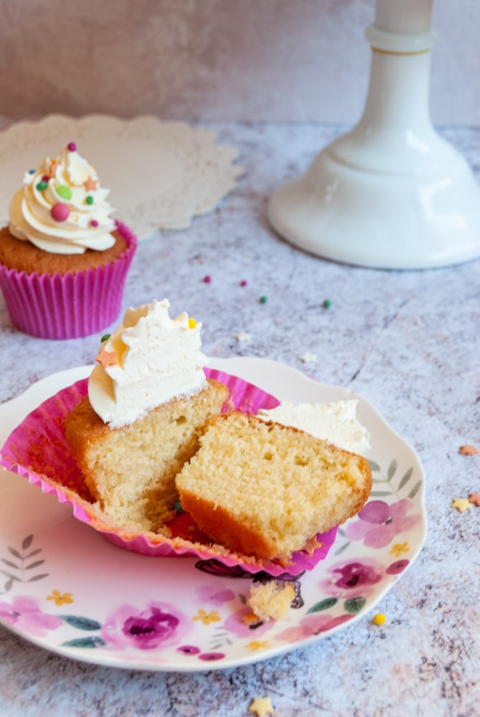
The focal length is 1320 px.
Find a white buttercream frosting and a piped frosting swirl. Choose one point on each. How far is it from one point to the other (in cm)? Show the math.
White buttercream frosting: at (146, 363), depth: about 49.6 cm
Piped frosting swirl: at (63, 206), depth: about 61.5 cm
Difference across the image: about 8.7 cm
Depth difference = 61.5 - 49.6 = 11.9 cm
Distance = sqrt(difference across the image^2 + depth difference^2) = sqrt(8.7^2 + 11.9^2) = 14.7 cm
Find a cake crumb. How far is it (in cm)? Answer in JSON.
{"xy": [271, 599], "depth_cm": 45.6}
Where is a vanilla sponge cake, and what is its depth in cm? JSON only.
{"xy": [143, 415], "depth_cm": 50.5}
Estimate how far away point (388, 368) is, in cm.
62.8
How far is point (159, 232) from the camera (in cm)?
75.2
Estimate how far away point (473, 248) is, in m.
0.71
